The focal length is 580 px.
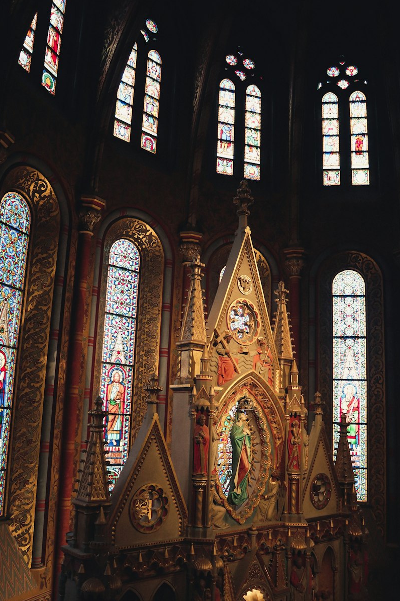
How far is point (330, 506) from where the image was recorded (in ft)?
33.1

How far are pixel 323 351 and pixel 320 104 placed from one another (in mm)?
6625

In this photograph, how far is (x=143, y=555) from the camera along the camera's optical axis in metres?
7.56

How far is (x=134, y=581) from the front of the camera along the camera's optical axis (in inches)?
292

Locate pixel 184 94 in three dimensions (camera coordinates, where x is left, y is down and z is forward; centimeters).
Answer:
(38, -494, 1422)

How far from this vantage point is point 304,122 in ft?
50.8

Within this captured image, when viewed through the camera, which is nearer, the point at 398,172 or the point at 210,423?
the point at 210,423

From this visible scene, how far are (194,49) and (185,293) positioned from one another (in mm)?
5970

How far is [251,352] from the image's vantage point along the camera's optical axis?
30.9ft

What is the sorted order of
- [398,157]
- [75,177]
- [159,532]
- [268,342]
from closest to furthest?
1. [159,532]
2. [268,342]
3. [75,177]
4. [398,157]

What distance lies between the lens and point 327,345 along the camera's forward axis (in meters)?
14.2

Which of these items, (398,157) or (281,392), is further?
(398,157)

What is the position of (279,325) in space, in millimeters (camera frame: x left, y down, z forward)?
(-1386, 436, 10046)

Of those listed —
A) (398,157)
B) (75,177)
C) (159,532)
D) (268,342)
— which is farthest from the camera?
(398,157)

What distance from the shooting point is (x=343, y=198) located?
49.2 ft

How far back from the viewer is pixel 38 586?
9.88 m

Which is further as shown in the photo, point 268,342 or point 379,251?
point 379,251

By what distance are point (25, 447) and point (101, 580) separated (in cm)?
390

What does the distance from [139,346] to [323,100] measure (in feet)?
27.5

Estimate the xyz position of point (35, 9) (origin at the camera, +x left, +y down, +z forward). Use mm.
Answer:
(2587, -4559, 9389)

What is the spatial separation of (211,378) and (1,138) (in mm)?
4957

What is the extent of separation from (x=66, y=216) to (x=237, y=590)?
7.39 m

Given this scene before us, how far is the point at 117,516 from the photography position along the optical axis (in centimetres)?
737
